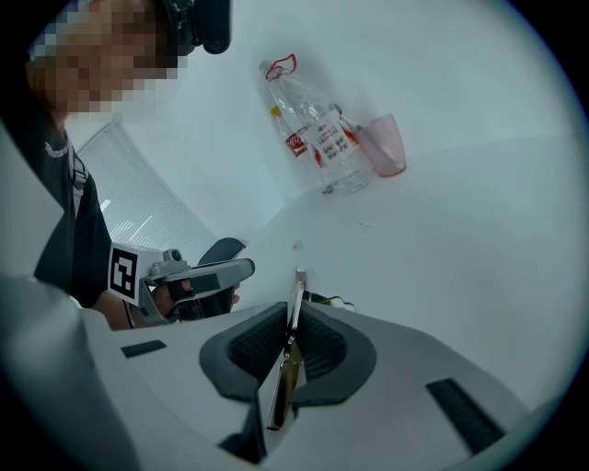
<question>what is distance between the pink cup located at x=387, y=148 and the point at x=271, y=169
Measure in inches. A rough figure will do.</question>
<answer>15</answer>
<question>What depth does the camera see the pink cup located at x=387, y=148 at (inches)? A rough figure will do.</question>
<answer>7</answer>
<question>Distance of the point at x=284, y=202 from the lens (inches)? A rough figure will do.</question>
<answer>22</answer>
<question>depth of the point at x=354, y=129
Measure in inches. A rough figure will do.</question>
<answer>8</answer>
<question>How far away from the viewer does the point at x=190, y=278 sit (inches)? A rough figure will do.</question>
<answer>5</answer>
<question>The point at x=233, y=193 is how far from the point at x=354, y=129 (inches)? A rough figure will do.</question>
<answer>27</answer>
<question>how far away is the point at x=233, y=193 from the camera in this shot
Measure in inches. A rough figure will do.</question>
<answer>29</answer>
